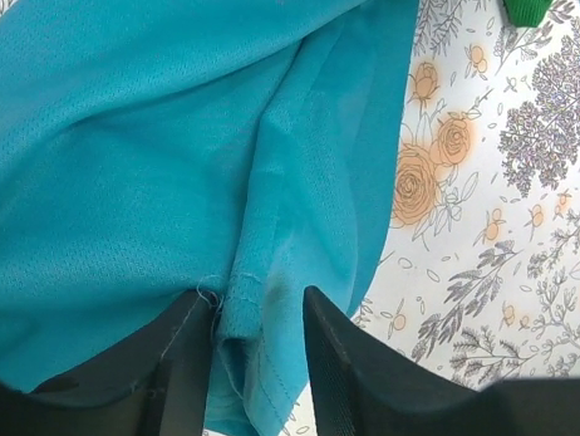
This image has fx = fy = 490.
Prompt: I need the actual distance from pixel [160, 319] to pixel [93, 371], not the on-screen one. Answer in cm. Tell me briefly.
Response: Straight line: 3.0 cm.

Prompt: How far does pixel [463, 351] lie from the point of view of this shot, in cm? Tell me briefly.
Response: Close to 31.1 cm.

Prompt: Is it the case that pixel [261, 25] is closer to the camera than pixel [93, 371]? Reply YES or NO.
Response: NO

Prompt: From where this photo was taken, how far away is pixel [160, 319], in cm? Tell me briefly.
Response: 10.7 cm, roughly.

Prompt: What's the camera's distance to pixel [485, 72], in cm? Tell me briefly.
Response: Close to 29.8 cm.

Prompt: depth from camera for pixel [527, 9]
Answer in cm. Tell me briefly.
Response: Estimated at 29.2 cm.

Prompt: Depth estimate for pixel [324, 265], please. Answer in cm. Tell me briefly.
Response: Pixel [324, 265] sits about 18.7 cm away.

